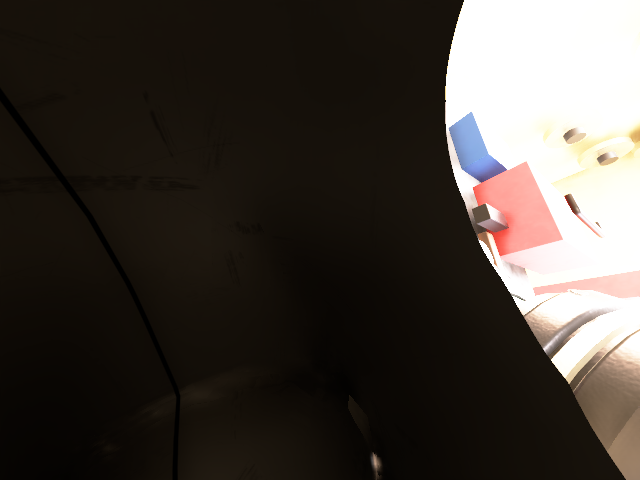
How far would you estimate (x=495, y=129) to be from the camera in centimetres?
240.4

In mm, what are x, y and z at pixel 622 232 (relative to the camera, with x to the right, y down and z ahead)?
(3304, -82, 2658)

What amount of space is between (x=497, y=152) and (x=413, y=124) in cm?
108.9

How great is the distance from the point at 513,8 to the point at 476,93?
0.57 meters

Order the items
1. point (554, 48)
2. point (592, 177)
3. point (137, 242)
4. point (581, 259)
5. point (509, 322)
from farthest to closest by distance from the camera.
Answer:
point (592, 177) → point (554, 48) → point (581, 259) → point (137, 242) → point (509, 322)

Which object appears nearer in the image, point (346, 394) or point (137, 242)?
point (137, 242)

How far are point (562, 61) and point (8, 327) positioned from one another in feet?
9.61

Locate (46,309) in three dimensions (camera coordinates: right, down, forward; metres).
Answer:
(-0.042, 0.011, 0.037)

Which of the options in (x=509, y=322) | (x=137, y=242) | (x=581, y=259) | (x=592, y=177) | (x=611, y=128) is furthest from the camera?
(x=592, y=177)

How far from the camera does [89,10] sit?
0.93 inches

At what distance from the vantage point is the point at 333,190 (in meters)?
0.03

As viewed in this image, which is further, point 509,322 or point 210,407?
point 210,407

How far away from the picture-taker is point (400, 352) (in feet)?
0.10

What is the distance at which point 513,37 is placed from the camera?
1.68m

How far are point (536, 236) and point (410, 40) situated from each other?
2.909ft

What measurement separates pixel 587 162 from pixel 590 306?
379.3 cm

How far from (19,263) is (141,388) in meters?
0.03

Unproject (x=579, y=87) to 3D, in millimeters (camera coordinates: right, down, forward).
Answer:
(2161, -1270, 2026)

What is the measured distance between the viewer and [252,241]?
4.3 cm

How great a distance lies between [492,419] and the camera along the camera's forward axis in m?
0.02

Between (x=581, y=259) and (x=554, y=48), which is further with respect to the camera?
(x=554, y=48)

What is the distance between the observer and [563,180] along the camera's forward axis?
315.6 centimetres

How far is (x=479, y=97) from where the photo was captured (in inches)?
82.06
